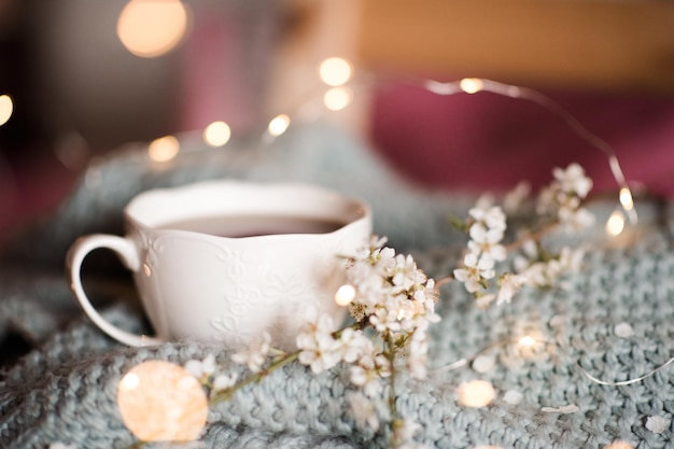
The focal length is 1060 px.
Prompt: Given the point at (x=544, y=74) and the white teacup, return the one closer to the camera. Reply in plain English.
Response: The white teacup, I think.

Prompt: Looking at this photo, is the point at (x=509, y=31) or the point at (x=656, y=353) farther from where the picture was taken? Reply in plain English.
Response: The point at (x=509, y=31) is farther.

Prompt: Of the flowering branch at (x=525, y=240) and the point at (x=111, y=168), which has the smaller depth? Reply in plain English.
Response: It looks like the flowering branch at (x=525, y=240) is nearer.

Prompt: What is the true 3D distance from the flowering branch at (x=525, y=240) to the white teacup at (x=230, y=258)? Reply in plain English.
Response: It comes to 14 cm.

